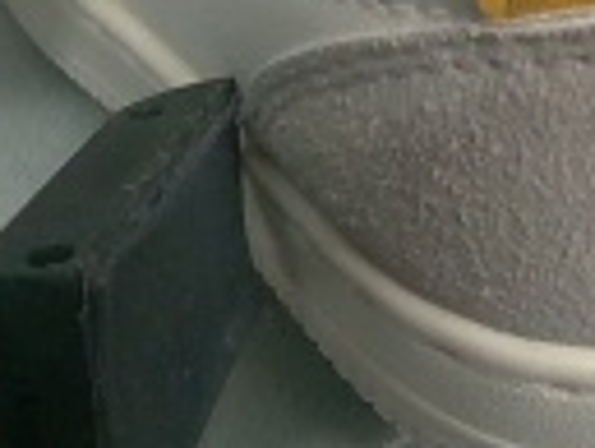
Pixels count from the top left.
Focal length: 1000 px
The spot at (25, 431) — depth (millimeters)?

72

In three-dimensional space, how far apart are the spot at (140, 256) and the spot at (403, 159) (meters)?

0.021

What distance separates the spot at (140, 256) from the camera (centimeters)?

7.4

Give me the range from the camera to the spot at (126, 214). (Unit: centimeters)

7.5

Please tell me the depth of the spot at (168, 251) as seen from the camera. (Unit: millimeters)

79

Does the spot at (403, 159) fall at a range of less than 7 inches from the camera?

Yes

